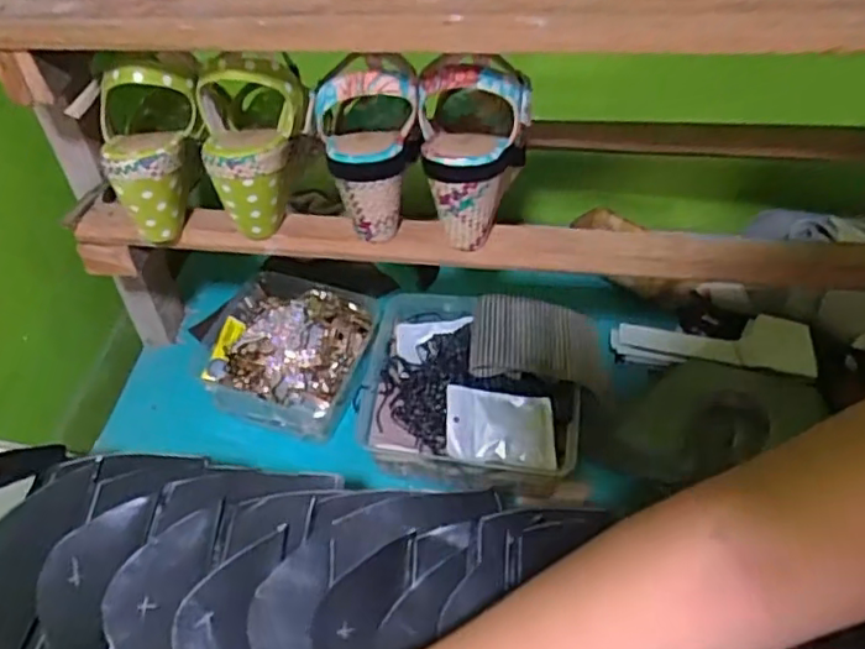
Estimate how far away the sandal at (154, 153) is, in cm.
56.9
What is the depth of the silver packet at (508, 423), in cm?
65.0
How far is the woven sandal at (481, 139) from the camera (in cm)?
54.3
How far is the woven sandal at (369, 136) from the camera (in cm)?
54.4
